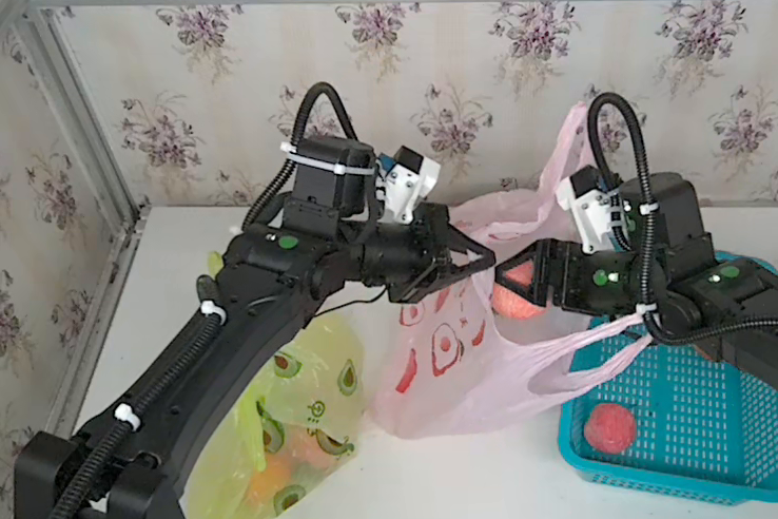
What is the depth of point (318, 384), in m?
0.839
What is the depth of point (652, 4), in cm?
102.7
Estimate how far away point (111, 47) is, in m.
1.040
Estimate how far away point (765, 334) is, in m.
0.578
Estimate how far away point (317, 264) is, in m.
0.600
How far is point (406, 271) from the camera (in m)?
0.709
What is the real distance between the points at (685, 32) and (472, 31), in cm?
29.3
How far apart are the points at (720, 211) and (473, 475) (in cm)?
60.9
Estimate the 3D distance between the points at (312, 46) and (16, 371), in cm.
56.9
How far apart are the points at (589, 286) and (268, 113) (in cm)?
62.1
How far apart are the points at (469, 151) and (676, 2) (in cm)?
36.2
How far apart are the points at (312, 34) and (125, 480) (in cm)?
74.8
